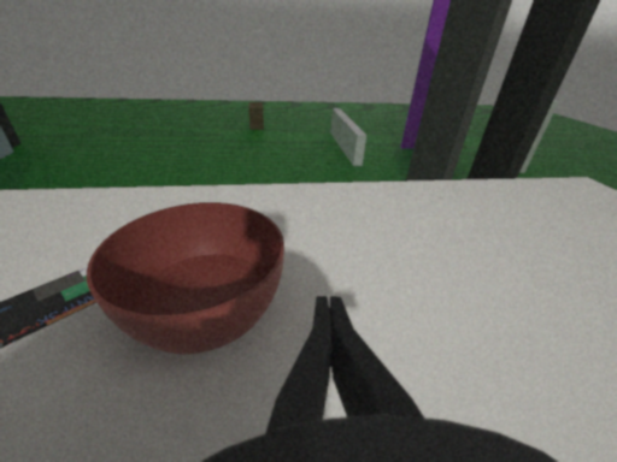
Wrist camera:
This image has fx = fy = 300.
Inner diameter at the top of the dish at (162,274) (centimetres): 13.4
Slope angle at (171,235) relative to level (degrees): 77
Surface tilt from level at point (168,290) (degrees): 0
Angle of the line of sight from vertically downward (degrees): 56
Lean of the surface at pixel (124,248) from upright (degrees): 7
